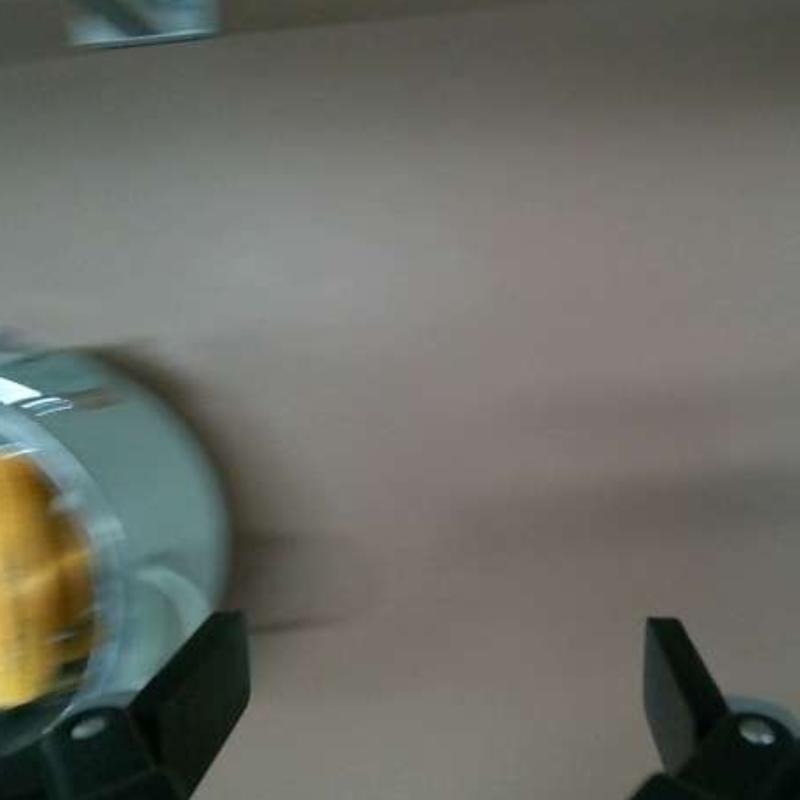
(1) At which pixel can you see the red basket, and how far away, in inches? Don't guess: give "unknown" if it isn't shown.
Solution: unknown
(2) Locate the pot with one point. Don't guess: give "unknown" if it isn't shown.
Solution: column 144, row 489
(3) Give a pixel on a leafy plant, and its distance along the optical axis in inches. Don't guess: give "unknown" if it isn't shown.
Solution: unknown
